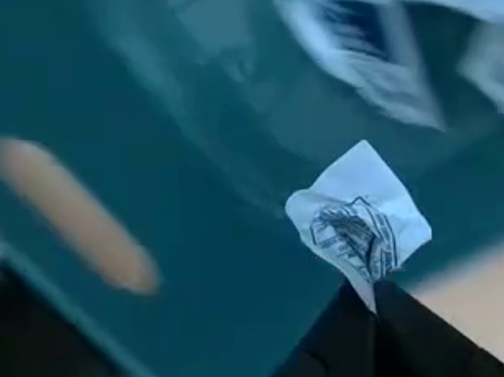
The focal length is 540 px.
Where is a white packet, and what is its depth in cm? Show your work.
Pixel: (343, 17)
Endpoints: (340, 78), (406, 17)
Span in the image = √((406 - 340)² + (78 - 17)²) = 90 px
Actual span ≈ 2.6 cm
Distance from the camera = focal length × actual span / span in the image = 540 × 2.6 / 90 = 15.6 cm
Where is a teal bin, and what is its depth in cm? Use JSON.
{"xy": [61, 25], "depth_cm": 14.8}
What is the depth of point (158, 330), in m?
0.145
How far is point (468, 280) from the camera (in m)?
0.195
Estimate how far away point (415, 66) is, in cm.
15.5
